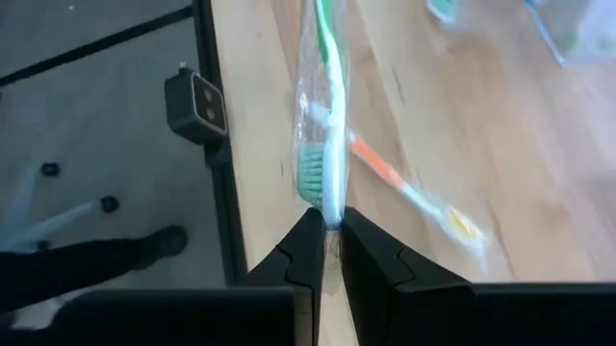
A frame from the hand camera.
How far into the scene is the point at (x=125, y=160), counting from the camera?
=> Estimated at 1254 millimeters.
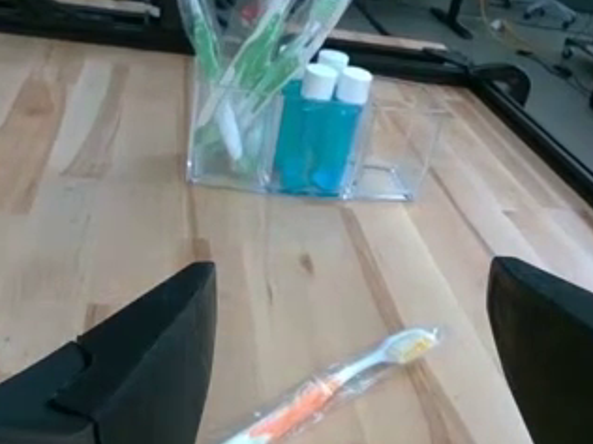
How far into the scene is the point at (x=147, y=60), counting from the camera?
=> Estimated at 635 millimeters.
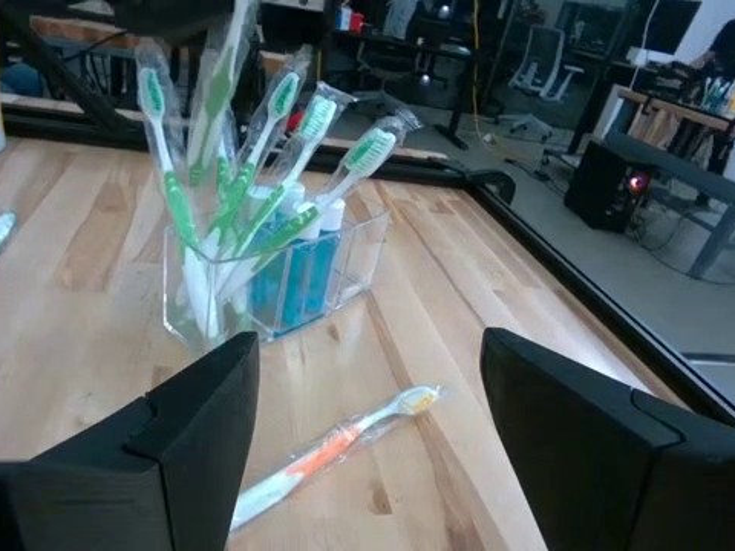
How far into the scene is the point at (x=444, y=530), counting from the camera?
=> Estimated at 262 millimeters.
